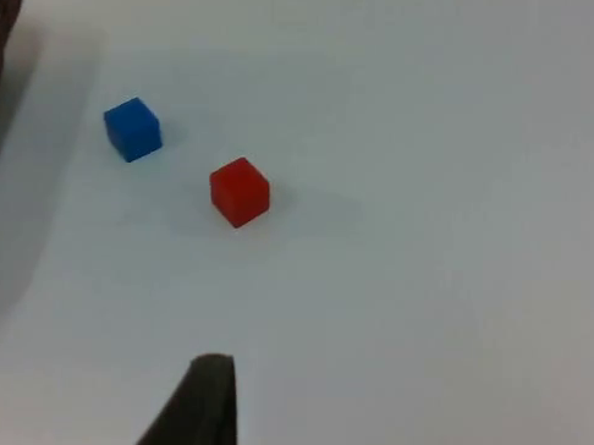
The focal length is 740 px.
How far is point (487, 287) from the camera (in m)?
0.452
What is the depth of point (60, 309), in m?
0.456
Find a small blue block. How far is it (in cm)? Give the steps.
Pixel: (130, 121)
Edges: (121, 104), (145, 154)
Size in pixels = √((145 − 121)² + (154 − 104)²) = 55 px
Real size ≈ 3.9 cm
Depth = focal length × real size / size in pixels = 740 × 3.9 / 55 = 52.5 cm
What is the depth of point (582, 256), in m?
0.463
